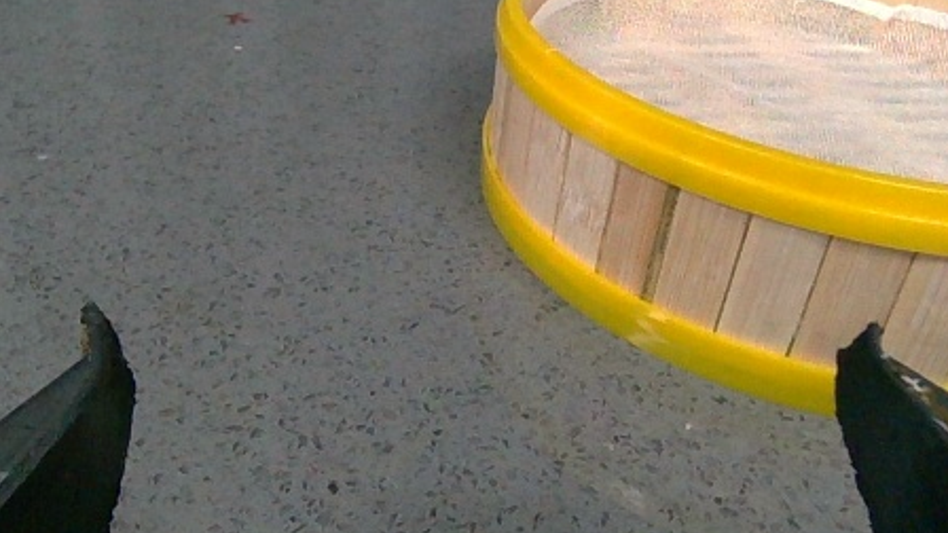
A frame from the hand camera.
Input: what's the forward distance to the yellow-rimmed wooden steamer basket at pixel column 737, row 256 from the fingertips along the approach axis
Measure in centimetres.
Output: 9.0
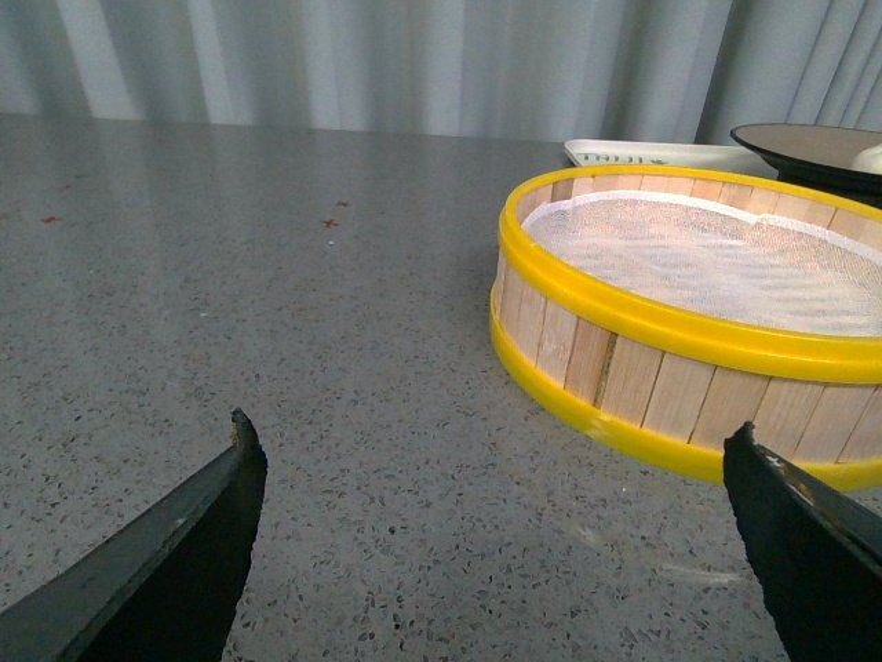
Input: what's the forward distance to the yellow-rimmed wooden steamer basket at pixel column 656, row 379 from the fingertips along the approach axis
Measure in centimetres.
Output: 8.9
